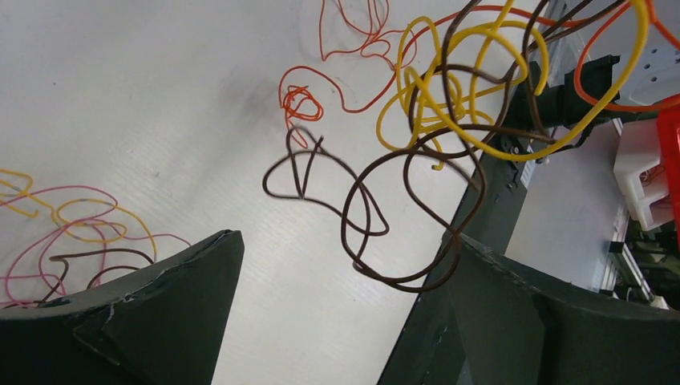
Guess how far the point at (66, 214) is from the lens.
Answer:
23.5 centimetres.
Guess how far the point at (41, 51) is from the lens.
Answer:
23.0 centimetres.
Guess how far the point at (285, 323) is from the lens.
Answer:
32.6 centimetres.
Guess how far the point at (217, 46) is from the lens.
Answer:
29.5 centimetres.
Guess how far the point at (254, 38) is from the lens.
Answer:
31.4 centimetres.
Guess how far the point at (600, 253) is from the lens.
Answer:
77.9 centimetres.
